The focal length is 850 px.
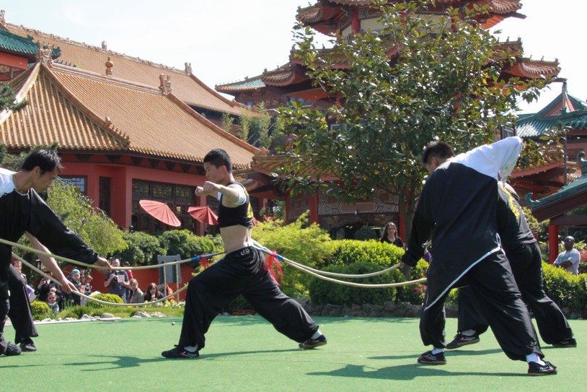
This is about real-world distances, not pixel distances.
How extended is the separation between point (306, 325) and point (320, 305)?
231 inches

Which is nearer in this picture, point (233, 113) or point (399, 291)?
point (399, 291)

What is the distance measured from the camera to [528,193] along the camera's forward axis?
80.4 ft

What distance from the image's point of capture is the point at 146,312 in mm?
13925

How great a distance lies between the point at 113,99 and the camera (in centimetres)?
2938

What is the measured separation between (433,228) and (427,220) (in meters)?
0.08

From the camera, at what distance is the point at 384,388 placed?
4.95 m

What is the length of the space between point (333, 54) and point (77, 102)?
1411cm

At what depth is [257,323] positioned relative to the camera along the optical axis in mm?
11216

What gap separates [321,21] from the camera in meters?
25.2

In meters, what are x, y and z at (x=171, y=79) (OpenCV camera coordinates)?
(-6.74, -6.48, 46.91)

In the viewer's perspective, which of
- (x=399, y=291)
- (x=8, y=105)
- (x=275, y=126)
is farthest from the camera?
(x=275, y=126)

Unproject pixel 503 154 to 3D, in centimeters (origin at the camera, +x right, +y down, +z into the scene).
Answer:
(150, -30, 614)

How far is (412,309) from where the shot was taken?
12367mm

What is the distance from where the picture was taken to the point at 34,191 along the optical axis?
265 inches

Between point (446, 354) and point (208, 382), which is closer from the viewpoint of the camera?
point (208, 382)

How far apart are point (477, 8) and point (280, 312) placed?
7.94 m

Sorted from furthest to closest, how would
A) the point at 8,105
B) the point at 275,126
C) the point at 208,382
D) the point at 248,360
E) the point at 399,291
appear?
1. the point at 275,126
2. the point at 8,105
3. the point at 399,291
4. the point at 248,360
5. the point at 208,382

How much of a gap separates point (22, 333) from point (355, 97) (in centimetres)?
690

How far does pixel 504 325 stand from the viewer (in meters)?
5.80

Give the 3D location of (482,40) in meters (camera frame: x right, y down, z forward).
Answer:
(2.85, -2.34, 12.96)

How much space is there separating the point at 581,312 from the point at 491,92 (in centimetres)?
347

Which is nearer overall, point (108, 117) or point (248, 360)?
point (248, 360)
